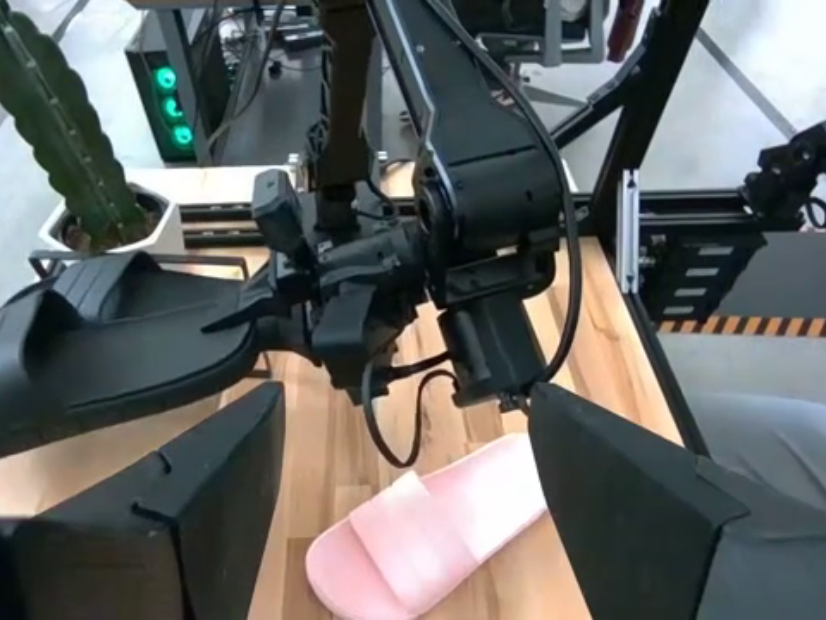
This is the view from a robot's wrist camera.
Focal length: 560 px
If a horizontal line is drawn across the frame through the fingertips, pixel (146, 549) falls below it.
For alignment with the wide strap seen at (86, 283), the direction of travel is left.
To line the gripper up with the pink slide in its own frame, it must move 11.9 in down.
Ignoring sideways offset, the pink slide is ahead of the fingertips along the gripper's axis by 11.2 in.
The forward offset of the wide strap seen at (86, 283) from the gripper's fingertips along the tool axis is 13.6 in.
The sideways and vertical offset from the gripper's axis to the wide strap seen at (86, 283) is 9.7 in left and 3.1 in down.
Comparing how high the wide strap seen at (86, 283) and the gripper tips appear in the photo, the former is higher.
